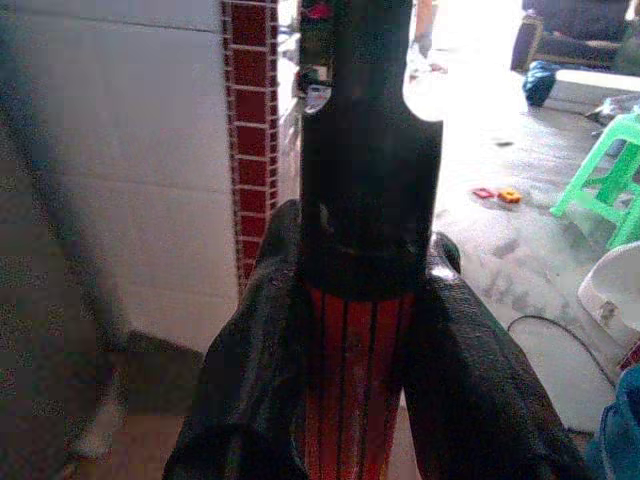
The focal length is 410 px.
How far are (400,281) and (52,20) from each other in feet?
2.04

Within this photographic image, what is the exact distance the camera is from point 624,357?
40.03 inches

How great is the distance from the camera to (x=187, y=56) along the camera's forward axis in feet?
1.64

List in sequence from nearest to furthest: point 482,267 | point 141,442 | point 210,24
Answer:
point 210,24, point 141,442, point 482,267

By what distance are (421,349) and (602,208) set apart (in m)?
1.70

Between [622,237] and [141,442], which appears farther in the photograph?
[622,237]

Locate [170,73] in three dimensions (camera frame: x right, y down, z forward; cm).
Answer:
(-19.4, -21.1, 51.7)

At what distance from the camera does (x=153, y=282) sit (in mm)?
785

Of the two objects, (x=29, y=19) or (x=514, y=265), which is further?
(x=514, y=265)

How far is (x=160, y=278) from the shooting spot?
77.5 cm

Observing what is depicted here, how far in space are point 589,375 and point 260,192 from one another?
3.096ft

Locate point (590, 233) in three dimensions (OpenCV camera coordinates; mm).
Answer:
(998, -24, 1518)

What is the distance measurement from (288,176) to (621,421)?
69.8cm

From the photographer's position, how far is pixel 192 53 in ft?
1.63

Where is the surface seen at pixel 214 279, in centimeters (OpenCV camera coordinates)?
(-19.9, 7.3, 75.0)

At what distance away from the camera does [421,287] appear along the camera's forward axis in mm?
72

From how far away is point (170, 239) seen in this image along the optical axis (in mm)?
702

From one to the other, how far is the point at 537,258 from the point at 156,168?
1.25 metres

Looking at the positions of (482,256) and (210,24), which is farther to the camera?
(482,256)

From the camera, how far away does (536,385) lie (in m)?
0.06

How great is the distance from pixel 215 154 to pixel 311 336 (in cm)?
54.8

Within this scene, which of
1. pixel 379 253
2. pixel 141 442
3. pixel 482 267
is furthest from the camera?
pixel 482 267

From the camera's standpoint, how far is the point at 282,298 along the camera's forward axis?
0.211ft
